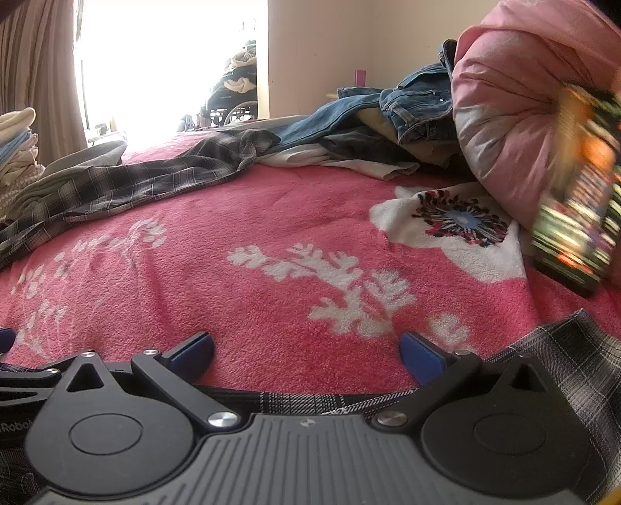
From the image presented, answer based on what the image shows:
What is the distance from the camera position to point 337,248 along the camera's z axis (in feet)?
0.677

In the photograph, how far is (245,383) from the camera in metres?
0.117

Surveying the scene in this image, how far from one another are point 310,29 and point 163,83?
1380mm

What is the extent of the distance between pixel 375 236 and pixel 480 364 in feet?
0.518

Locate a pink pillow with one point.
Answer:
[516, 117]

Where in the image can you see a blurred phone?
[578, 202]

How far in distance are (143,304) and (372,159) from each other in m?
0.344

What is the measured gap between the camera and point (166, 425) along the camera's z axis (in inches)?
1.86

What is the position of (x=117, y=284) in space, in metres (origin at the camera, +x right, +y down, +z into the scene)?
(-0.134, 0.016, 0.171)

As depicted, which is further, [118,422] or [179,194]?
[179,194]

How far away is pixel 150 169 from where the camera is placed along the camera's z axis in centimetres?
38.4

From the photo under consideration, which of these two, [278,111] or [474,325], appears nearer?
[474,325]

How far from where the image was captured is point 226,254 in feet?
0.660

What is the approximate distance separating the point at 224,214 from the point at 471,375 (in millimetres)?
238

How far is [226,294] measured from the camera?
0.541 feet

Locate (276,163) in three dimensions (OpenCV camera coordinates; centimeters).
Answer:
(-4.4, -13.4, 37.9)

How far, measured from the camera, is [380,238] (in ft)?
0.715

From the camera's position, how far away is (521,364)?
65 mm

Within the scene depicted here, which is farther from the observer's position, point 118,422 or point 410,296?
point 410,296
